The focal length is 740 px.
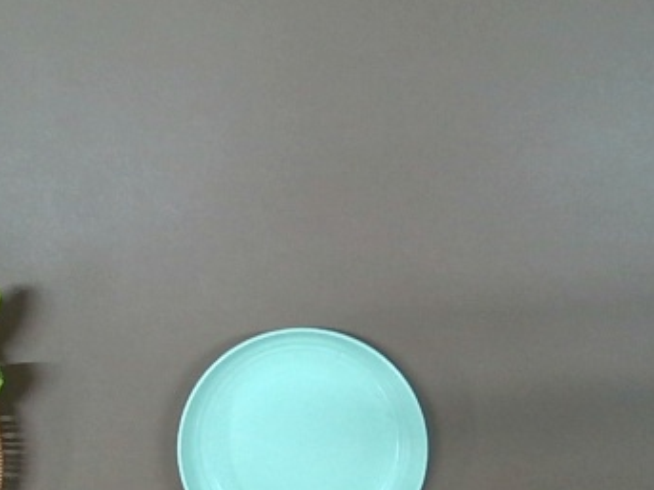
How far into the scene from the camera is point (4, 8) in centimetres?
58.0

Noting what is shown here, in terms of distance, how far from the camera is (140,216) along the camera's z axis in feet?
1.931

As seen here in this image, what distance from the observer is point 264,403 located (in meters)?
0.591

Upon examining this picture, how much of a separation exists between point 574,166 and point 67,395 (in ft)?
1.466

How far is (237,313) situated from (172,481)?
0.498 feet

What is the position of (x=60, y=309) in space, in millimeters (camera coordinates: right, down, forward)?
(-218, 52, 586)

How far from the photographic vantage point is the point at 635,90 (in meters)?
0.606

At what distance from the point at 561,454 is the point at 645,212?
0.673 feet

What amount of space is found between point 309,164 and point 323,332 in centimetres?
13.3

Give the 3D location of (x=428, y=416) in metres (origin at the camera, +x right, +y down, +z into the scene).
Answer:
(0.082, 0.141, 0.601)

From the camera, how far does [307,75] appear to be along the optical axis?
1.946 feet

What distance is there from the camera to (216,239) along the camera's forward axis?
59.2cm

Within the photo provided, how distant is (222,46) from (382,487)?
0.372 metres

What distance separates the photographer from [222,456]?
58.8cm

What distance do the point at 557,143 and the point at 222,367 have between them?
1.036ft

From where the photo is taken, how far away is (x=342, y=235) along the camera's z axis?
597 mm

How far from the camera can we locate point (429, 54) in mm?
598

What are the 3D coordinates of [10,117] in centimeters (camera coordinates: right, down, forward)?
(-25.1, -10.1, 58.2)
